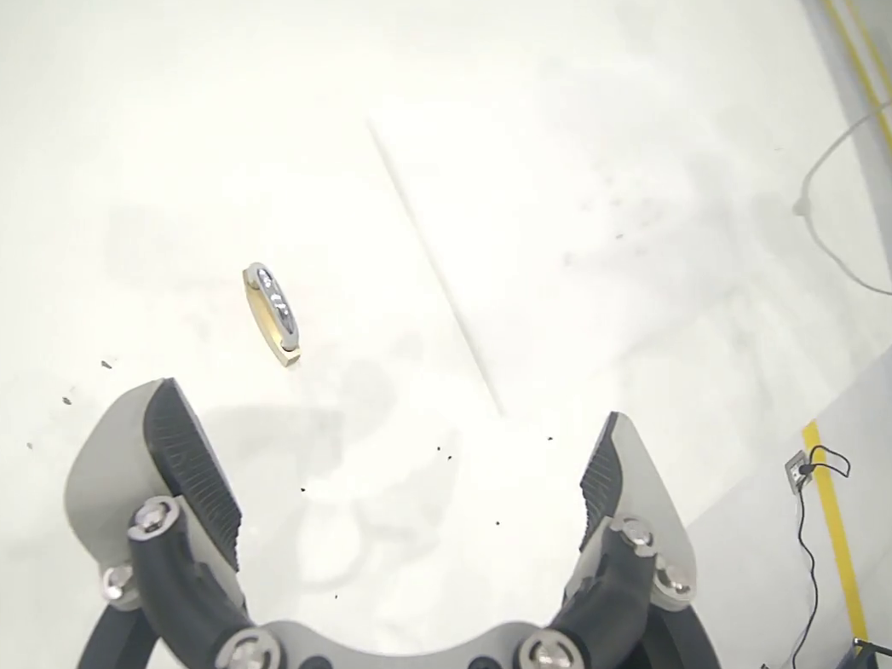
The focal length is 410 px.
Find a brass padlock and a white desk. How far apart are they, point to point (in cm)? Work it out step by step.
Brass padlock: pixel (273, 312), depth ≈ 19.5 cm
White desk: pixel (561, 115), depth ≈ 27.8 cm
Offset in the image plane ≈ 23.3 cm
Depth offset = 27.8 - 19.5 = 8.3 cm
Straight-line distance = √(offset in the image plane² + depth offset²) = √(23.3² + 8.3²) = 24.7 cm
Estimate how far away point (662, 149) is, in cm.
31.1
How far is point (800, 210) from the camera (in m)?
0.377
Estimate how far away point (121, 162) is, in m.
0.191
